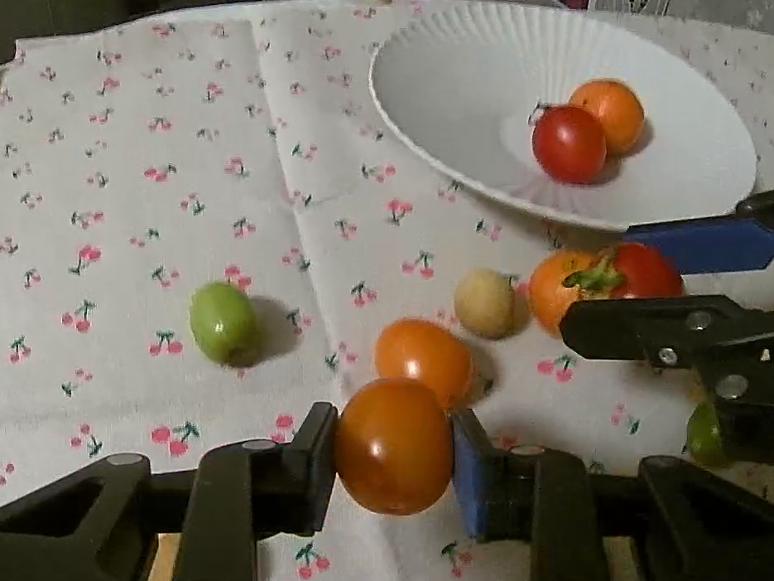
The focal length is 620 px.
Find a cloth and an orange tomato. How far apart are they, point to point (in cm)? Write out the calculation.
Cloth: at (141, 162), depth ≈ 31.0 cm
Orange tomato: at (417, 349), depth ≈ 21.4 cm
Offset in the image plane ≈ 16.8 cm
Depth offset = 31.0 - 21.4 = 9.6 cm
Distance = sqrt(offset in the image plane^2 + depth offset^2) = sqrt(16.8^2 + 9.6^2) = 19.3 cm
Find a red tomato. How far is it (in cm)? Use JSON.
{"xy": [569, 143], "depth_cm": 28.6}
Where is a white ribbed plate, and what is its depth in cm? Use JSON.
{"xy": [459, 84], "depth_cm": 33.7}
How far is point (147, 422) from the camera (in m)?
0.212
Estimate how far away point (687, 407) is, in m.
0.231
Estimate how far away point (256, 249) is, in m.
0.273
